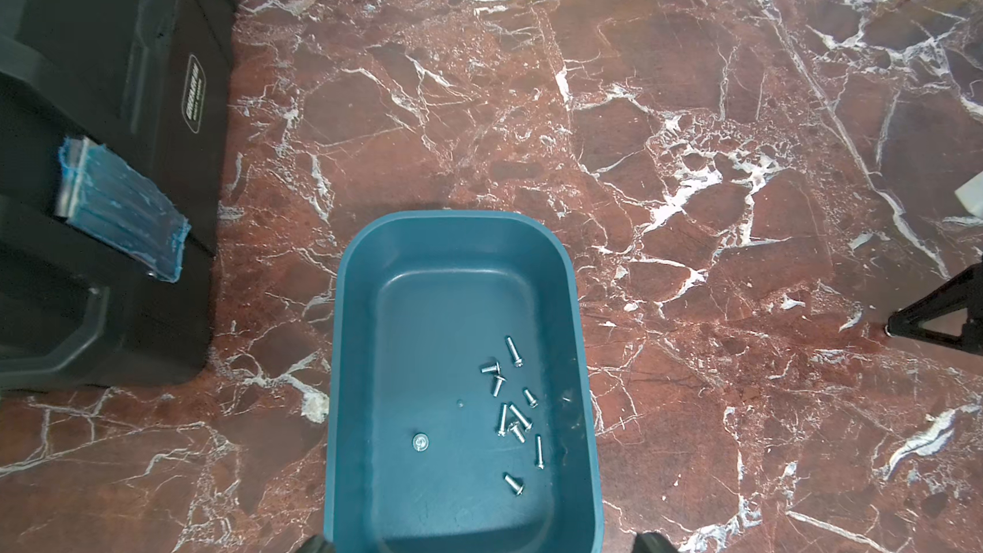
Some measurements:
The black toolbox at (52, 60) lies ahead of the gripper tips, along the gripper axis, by 15.7 centimetres.
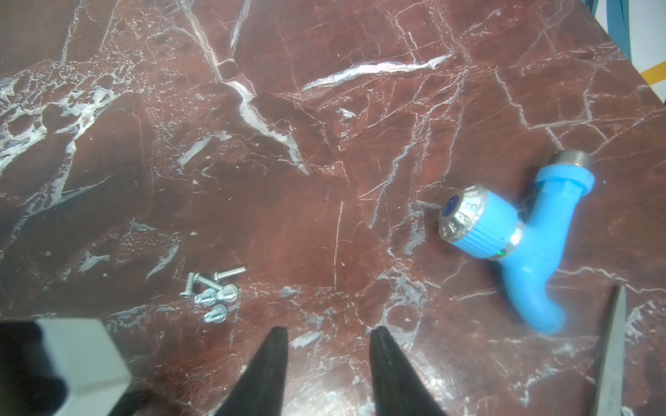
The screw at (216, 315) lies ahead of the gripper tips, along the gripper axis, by 5.4 centimetres.
